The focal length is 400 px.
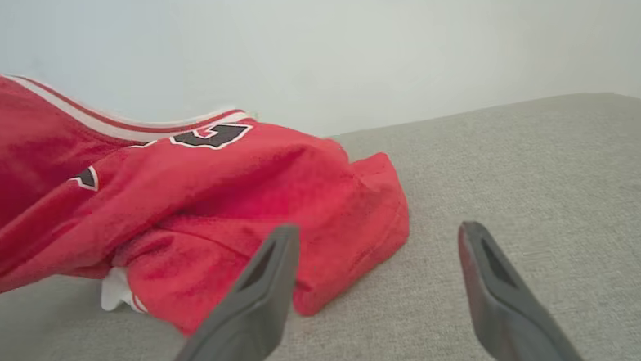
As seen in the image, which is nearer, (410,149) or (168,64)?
(410,149)

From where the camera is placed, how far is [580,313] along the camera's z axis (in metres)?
0.18

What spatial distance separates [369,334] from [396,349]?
0.056 ft

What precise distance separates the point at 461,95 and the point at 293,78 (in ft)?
0.83

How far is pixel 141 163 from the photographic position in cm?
23.5

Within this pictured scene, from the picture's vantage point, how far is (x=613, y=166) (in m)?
0.28

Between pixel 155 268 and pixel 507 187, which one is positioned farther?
pixel 507 187

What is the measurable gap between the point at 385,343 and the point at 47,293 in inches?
9.75

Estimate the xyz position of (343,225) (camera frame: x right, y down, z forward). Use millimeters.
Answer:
(13, 25, 224)

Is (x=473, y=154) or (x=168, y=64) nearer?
(x=473, y=154)

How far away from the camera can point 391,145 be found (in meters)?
0.40

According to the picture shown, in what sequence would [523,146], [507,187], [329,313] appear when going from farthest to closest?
[523,146] > [507,187] > [329,313]

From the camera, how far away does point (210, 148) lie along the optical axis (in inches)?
9.03

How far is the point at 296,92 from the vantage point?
626mm

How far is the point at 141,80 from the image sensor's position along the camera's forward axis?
63.9cm

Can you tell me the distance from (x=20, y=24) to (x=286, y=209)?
592mm

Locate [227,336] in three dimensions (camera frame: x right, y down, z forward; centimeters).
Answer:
(-1.7, 2.9, 7.7)

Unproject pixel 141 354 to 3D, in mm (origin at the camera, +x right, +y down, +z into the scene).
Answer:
(-99, 97, 231)

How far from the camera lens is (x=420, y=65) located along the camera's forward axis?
0.59 meters

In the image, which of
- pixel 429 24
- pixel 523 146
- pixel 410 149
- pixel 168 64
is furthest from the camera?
pixel 168 64

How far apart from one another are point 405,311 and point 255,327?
142 mm

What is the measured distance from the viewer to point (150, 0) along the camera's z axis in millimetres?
594

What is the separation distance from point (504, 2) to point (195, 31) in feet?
1.40
